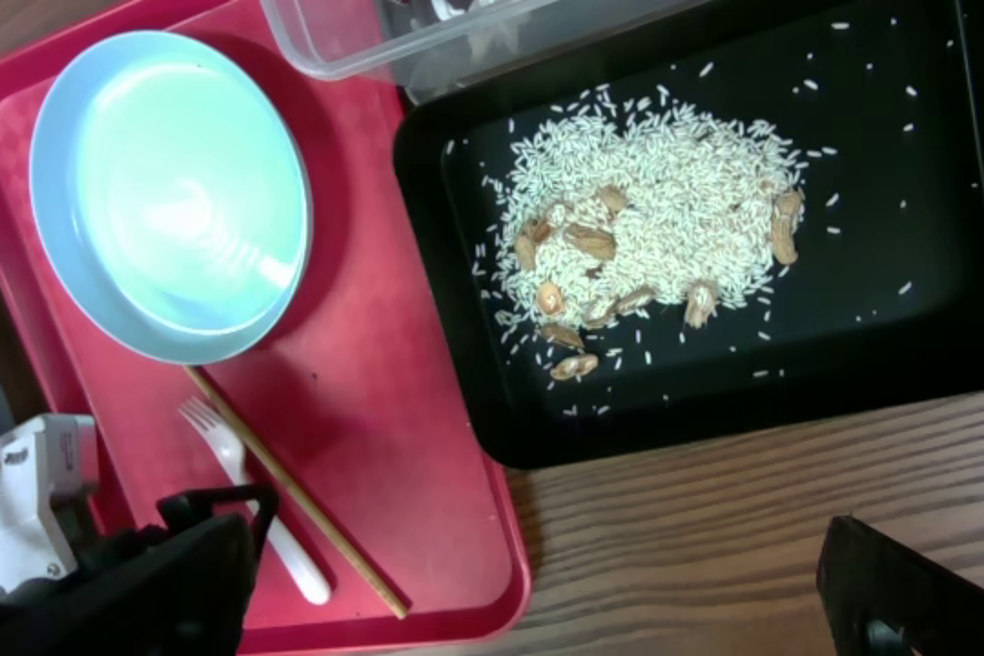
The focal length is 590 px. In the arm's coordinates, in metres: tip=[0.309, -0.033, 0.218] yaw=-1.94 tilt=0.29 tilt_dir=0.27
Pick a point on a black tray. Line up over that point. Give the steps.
Black tray: pixel (981, 330)
Spot straight below the gripper: (612, 311)
Offset right in the picture ~ 0.176 m
Offset up in the picture ~ -0.003 m
Picture right, in the arm's axes = (cos(yaw), sin(yaw)) = (cos(-1.94), sin(-1.94)) = (-0.361, -0.933)
Picture up, in the arm's axes = (-sin(yaw), cos(yaw)) = (0.933, -0.361)
Move = offset right * picture right + offset up * picture up = 0.176 * (-0.361, -0.933) + (-0.003) * (0.933, -0.361) = (-0.066, -0.163) m
Target = tip + move = (0.309, -0.033) + (-0.066, -0.163) = (0.243, -0.196) m
Distance to move = sqrt((-0.066)**2 + (-0.163)**2) = 0.176 m
Already lined up (within 0.02 m)? 0.176 >= 0.02, so no
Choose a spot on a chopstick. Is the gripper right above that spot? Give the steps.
Chopstick: pixel (206, 389)
Spot straight below the gripper: (612, 311)
Offset right in the picture ~ -0.255 m
Offset up in the picture ~ -0.060 m
Picture right, in the arm's axes = (cos(yaw), sin(yaw)) = (cos(-1.94), sin(-1.94)) = (-0.361, -0.933)
Picture up, in the arm's axes = (-sin(yaw), cos(yaw)) = (0.933, -0.361)
Move = offset right * picture right + offset up * picture up = -0.255 * (-0.361, -0.933) + (-0.060) * (0.933, -0.361) = (0.036, 0.260) m
Target = tip + move = (0.309, -0.033) + (0.036, 0.260) = (0.345, 0.227) m
Distance to move = sqrt(0.036**2 + 0.260**2) = 0.262 m
Lined up (within 0.02 m)? 0.262 >= 0.02, so no
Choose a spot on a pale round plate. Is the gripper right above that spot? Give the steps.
Pale round plate: pixel (170, 192)
Spot straight below the gripper: (612, 311)
Offset right in the picture ~ -0.265 m
Offset up in the picture ~ 0.062 m
Picture right, in the arm's axes = (cos(yaw), sin(yaw)) = (cos(-1.94), sin(-1.94)) = (-0.361, -0.933)
Picture up, in the arm's axes = (-sin(yaw), cos(yaw)) = (0.933, -0.361)
Move = offset right * picture right + offset up * picture up = -0.265 * (-0.361, -0.933) + 0.062 * (0.933, -0.361) = (0.154, 0.225) m
Target = tip + move = (0.309, -0.033) + (0.154, 0.225) = (0.463, 0.192) m
Distance to move = sqrt(0.154**2 + 0.225**2) = 0.273 m
Lined up (within 0.02 m)? 0.273 >= 0.02, so no
